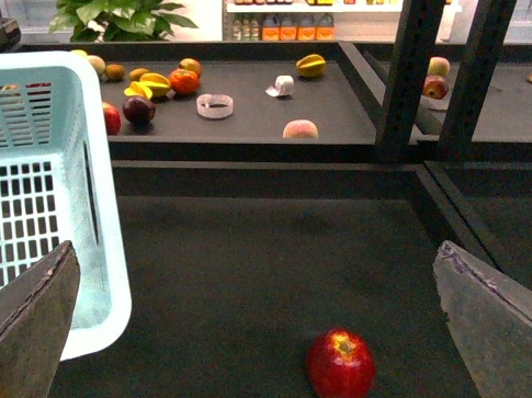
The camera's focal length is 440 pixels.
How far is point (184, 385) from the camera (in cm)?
53.0
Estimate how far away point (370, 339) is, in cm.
57.6
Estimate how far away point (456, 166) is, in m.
0.839
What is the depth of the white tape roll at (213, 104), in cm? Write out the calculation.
Physical span ~ 10.1 cm
Edge pixels: (196, 107), (234, 107)
Apparent span = 234 - 196 = 38 px
Depth = focal length * physical span / apparent span = 440 * 10.1 / 38 = 116.9 cm
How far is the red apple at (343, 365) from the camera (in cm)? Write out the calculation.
Physical span ~ 7.8 cm
Edge pixels: (310, 383), (371, 352)
Apparent span = sqrt((371 - 310)**2 + (383 - 352)**2) = 68 px
Depth = focal length * physical span / apparent span = 440 * 7.8 / 68 = 50.5 cm
